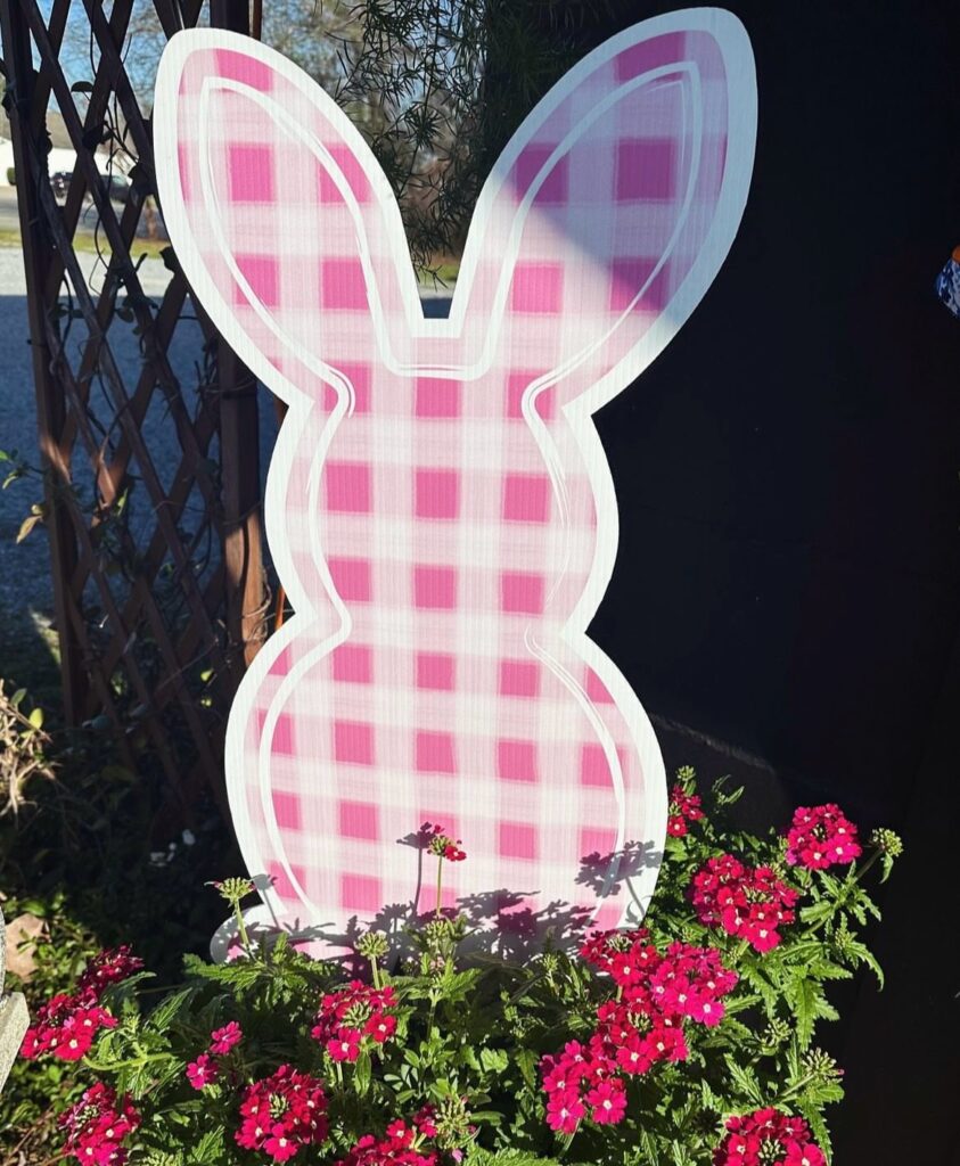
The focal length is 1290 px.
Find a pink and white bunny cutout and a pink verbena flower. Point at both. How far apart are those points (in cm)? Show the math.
Pink and white bunny cutout: at (448, 470), depth ≈ 72.1 cm
Pink verbena flower: at (743, 901), depth ≈ 72.2 cm
Gap across the image ≈ 29.2 cm
Depth gap = 72.2 − 72.1 = 0.1 cm
Distance = √(gap across the image² + depth gap²) = √(29.2² + 0.1²) = 29.2 cm
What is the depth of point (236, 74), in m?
0.67
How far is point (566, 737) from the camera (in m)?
0.76
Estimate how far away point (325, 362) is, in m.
0.71
